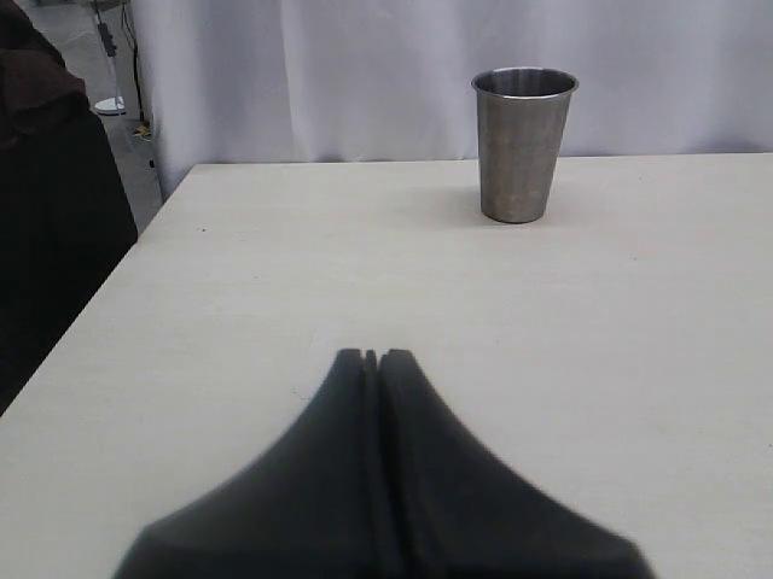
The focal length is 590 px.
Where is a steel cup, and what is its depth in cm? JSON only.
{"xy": [523, 142], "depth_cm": 50.1}
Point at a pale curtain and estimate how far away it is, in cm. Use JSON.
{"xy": [362, 71], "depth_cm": 63.3}
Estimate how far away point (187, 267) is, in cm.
51.2
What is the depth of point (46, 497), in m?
0.321
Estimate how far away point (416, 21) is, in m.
0.606
